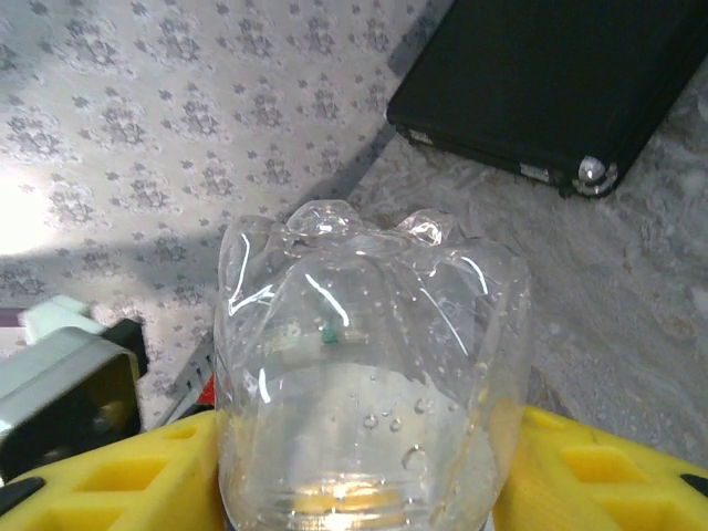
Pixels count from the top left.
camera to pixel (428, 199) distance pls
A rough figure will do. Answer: Somewhere near 22 inches.
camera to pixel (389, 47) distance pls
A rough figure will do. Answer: Somewhere near 24 inches.
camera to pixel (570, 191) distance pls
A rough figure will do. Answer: Somewhere near 16 inches.
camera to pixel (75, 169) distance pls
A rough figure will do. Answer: Somewhere near 19 inches.
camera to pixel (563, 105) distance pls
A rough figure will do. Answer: Somewhere near 16 inches.
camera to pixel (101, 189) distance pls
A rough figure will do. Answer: Somewhere near 20 inches.
